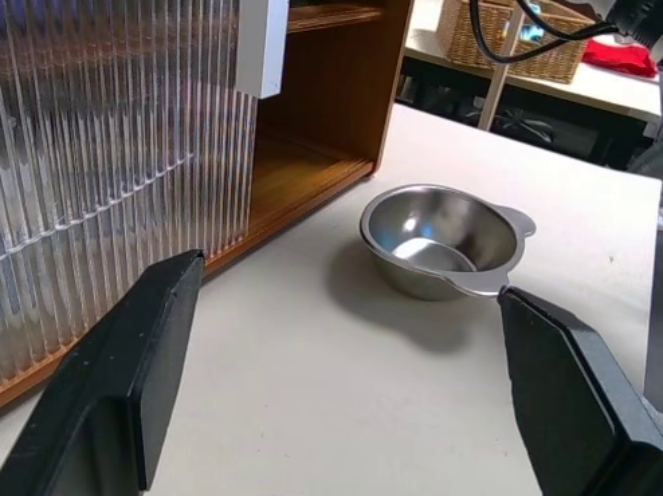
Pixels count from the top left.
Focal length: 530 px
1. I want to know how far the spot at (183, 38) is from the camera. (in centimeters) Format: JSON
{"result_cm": 25.6}
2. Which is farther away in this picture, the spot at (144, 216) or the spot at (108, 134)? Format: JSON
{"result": "spot at (144, 216)"}
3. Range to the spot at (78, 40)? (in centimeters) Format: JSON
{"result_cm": 20.9}
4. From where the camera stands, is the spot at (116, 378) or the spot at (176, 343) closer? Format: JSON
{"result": "spot at (116, 378)"}
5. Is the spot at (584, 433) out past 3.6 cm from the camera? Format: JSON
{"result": true}
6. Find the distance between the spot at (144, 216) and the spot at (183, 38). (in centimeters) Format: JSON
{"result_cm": 9.5}
